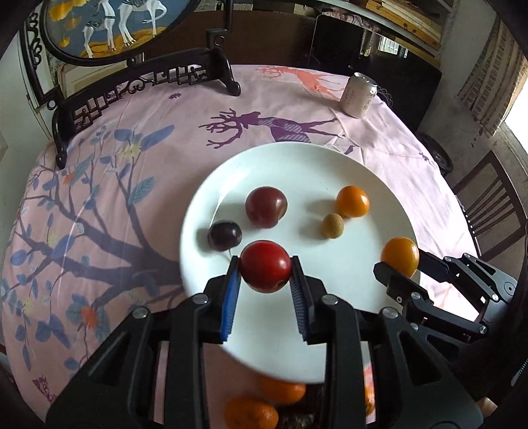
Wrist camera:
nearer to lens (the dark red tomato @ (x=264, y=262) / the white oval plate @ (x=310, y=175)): the dark red tomato
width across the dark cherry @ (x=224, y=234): 30 mm
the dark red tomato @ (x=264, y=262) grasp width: 28 mm
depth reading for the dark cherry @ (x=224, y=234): 171 mm
